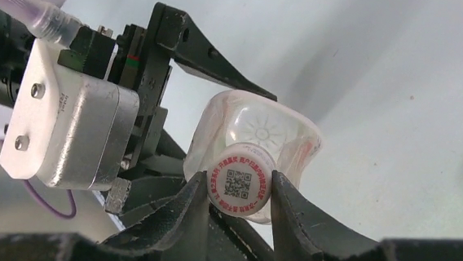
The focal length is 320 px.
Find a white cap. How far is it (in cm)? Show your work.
Position in the image: (240, 174)
Endpoints: (233, 215), (245, 143)
Span in the image = √((245 − 233)² + (215 − 143)²) = 73 px
Actual span ≈ 3.2 cm
Distance = focal length × actual span ÷ span in the image = 320 × 3.2 ÷ 73 = 14.0 cm
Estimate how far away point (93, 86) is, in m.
0.110
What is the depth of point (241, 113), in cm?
19.9
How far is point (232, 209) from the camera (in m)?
0.137
